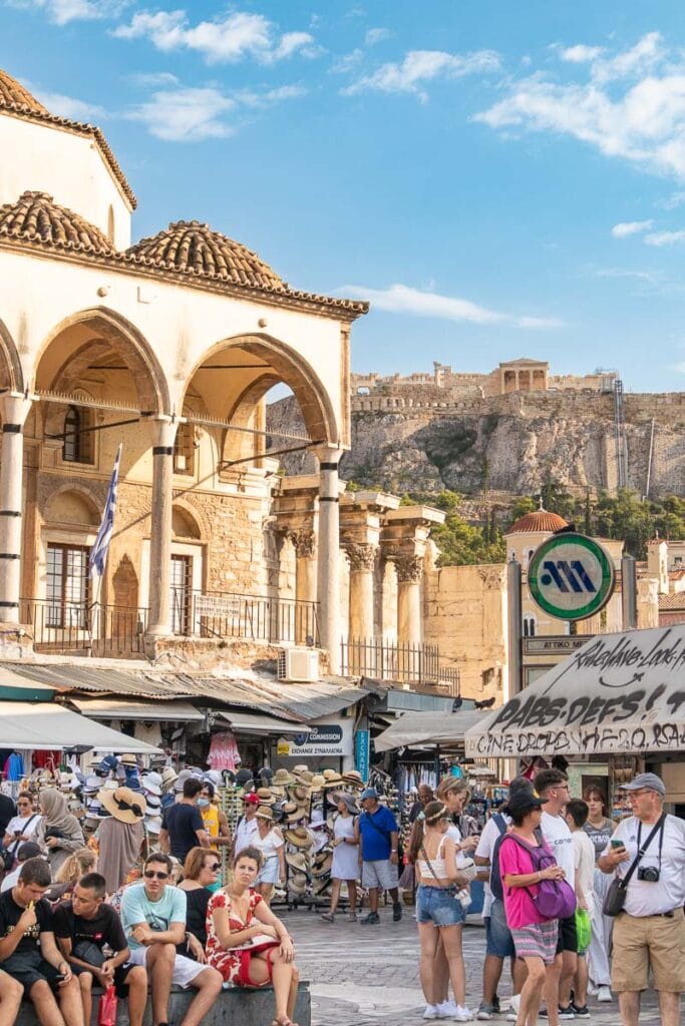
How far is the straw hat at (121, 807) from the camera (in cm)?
1305.5
